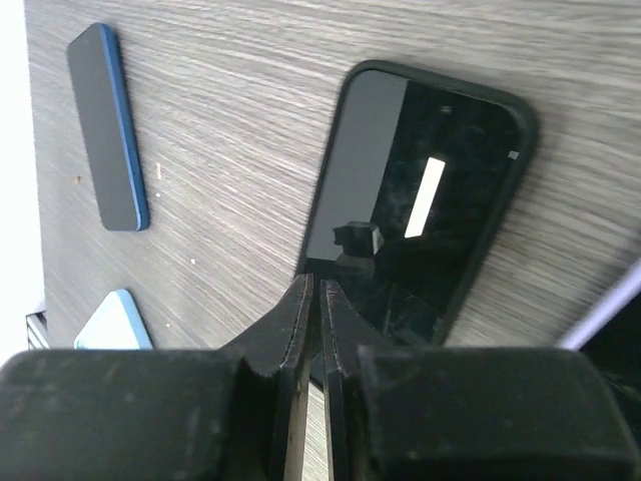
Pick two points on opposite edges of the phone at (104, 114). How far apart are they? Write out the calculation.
Real size ≈ 14.4 cm
Edge pixels: (88, 27), (125, 229)
Apparent size = sqrt((125 - 88)^2 + (229 - 27)^2) = 205 px
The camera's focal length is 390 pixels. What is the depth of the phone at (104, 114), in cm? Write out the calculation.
Depth = focal length * real size / apparent size = 390 * 14.4 / 205 = 27.4 cm
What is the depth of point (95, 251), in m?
0.365
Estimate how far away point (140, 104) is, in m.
0.268
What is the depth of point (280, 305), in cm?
11.0
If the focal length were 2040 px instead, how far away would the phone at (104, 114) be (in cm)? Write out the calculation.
Depth = focal length * real size / apparent size = 2040 * 14.4 / 205 = 143.3 cm
